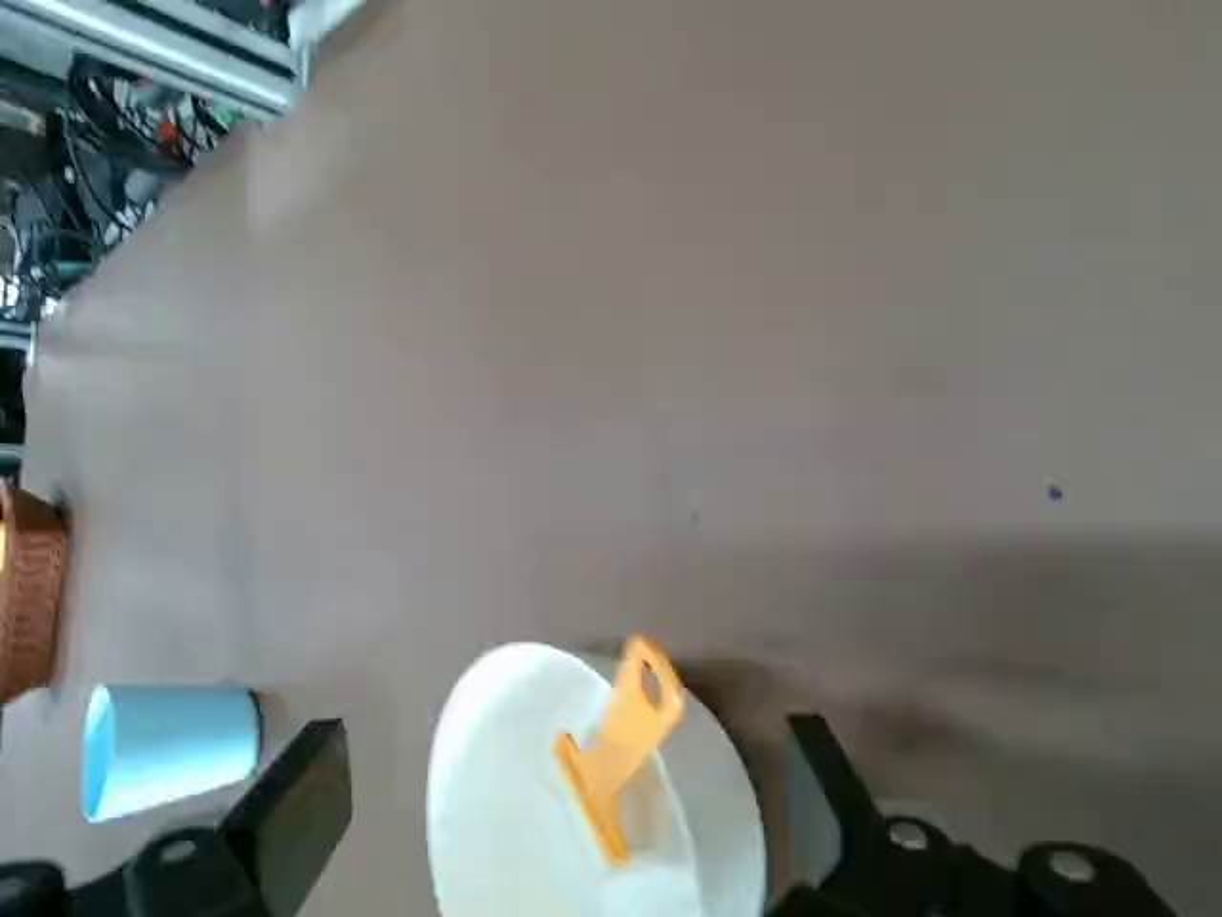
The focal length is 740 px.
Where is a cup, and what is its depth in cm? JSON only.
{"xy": [167, 746], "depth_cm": 42.6}
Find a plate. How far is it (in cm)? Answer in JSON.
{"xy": [514, 765], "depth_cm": 24.5}
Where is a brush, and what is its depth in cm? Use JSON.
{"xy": [623, 742], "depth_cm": 20.2}
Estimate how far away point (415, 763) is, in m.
0.343
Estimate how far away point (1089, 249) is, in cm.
16.4
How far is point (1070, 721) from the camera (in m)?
0.161
